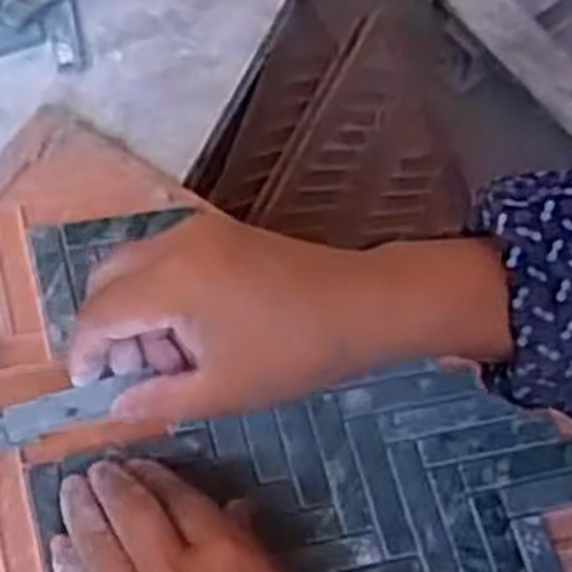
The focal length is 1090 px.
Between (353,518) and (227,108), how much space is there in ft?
0.69

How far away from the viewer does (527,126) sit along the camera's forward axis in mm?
1112

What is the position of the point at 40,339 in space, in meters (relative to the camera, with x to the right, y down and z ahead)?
(-0.106, 0.023, 0.466)

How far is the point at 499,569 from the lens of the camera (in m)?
0.45

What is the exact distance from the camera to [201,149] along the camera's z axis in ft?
1.74

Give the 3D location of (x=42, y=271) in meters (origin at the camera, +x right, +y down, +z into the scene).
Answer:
(-0.106, -0.006, 0.476)

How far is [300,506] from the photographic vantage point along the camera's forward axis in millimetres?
451

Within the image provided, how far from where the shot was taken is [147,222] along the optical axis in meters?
0.50

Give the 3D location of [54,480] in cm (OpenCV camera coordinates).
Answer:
(-9.3, 7.8, 43.0)

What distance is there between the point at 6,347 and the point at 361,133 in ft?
1.51

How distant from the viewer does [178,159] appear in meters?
0.53

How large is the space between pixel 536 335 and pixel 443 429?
0.310ft

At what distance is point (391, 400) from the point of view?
480mm

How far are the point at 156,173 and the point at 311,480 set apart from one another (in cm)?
16.1

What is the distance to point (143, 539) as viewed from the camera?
1.245 ft

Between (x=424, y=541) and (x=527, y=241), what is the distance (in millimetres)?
137

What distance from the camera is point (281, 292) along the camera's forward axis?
1.281ft
